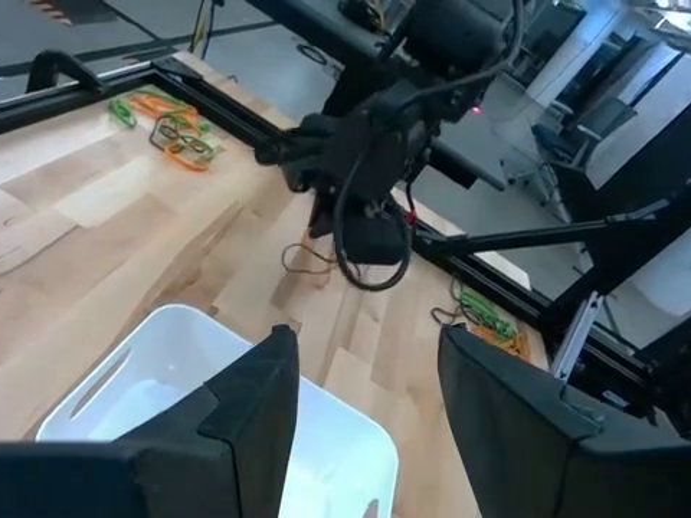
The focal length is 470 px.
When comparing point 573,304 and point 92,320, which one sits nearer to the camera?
point 92,320

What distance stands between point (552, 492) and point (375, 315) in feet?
1.65

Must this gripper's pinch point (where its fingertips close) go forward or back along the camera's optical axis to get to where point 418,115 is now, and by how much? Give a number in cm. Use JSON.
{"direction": "forward", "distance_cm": 23.0}

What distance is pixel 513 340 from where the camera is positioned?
0.69 m

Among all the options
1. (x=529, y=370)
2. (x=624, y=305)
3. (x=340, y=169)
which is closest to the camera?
(x=529, y=370)

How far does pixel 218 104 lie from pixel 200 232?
306 mm

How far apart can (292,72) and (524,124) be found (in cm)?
260.3

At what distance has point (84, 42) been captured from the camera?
95.11 inches

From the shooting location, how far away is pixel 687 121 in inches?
143.20

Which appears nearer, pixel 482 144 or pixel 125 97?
pixel 125 97

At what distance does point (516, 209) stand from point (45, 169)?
386.3 cm

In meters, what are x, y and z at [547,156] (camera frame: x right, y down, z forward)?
(2.015, -1.026, 4.725)

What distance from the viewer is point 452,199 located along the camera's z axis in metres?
3.30

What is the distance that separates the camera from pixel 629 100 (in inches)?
168.49

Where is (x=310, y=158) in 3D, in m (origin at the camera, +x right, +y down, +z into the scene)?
(-0.030, -0.085, 0.396)

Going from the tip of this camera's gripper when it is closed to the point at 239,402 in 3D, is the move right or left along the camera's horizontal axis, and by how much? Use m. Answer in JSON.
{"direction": "left", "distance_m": 0.022}

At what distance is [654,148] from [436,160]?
3.62 metres

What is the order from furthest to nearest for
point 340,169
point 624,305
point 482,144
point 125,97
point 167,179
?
point 624,305 → point 482,144 → point 125,97 → point 167,179 → point 340,169

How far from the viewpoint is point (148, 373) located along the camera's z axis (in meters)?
0.34

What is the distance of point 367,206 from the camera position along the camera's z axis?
0.40 metres

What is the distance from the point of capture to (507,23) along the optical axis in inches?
14.17

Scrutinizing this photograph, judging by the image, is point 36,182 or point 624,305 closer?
point 36,182

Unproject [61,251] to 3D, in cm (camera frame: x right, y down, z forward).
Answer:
(-24.7, -0.7, 39.3)

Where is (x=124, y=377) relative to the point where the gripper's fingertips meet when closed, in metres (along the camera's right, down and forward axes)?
(-0.159, 0.062, 0.206)

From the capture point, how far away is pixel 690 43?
4.22 meters

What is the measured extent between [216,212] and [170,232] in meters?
0.08

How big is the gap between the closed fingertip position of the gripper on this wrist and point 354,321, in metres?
0.43
